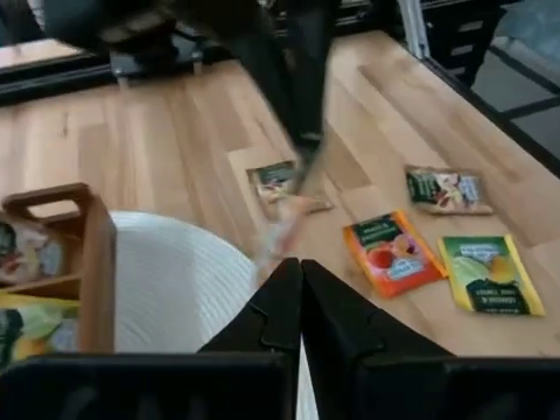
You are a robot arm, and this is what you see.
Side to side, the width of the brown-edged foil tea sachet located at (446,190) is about 3.0 inches.
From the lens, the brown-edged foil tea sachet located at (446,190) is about 14.9 inches away.
